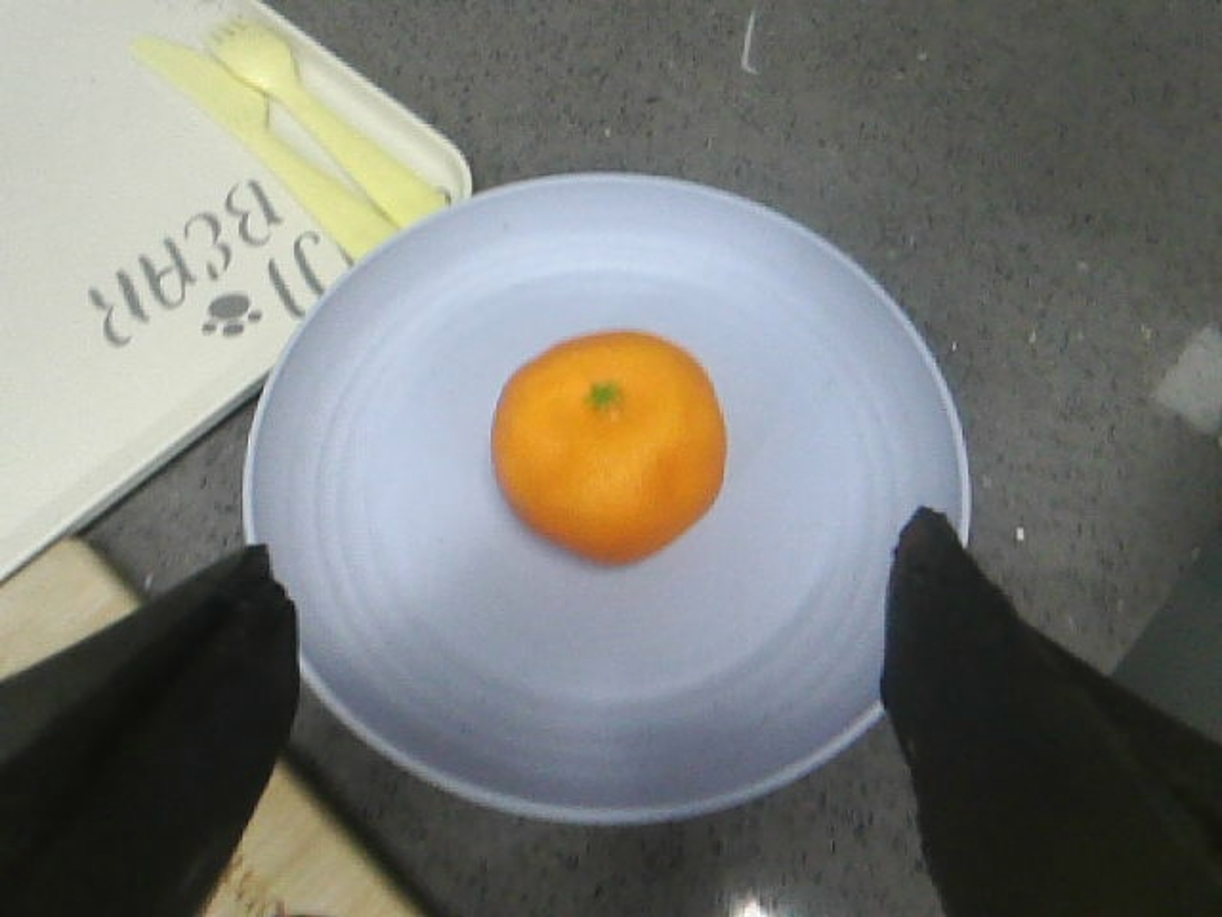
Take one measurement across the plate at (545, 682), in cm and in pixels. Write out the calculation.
Actual span ~ 21.8 cm
Edges: (456, 794), (741, 199)
Span in pixels = sqrt((741 - 456)**2 + (794 - 199)**2) = 660 px
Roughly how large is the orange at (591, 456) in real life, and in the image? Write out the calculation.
Actual span ~ 7.0 cm
Edges: (513, 509), (709, 379)
Span in pixels = sqrt((709 - 513)**2 + (509 - 379)**2) = 235 px
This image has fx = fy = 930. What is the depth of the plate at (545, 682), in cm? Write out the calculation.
Distance from the camera = focal length * actual span / span in pixels = 930 * 21.8 / 660 = 30.7 cm
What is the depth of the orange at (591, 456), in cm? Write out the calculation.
Distance from the camera = focal length * actual span / span in pixels = 930 * 7.0 / 235 = 27.7 cm
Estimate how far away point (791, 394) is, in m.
0.335
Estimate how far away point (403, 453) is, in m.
0.322
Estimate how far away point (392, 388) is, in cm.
33.4
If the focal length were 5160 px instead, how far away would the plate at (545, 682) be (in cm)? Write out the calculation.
Distance from the camera = focal length * actual span / span in pixels = 5160 * 21.8 / 660 = 170.4 cm
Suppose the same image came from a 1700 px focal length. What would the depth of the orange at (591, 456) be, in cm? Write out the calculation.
Distance from the camera = focal length * actual span / span in pixels = 1700 * 7.0 / 235 = 50.6 cm
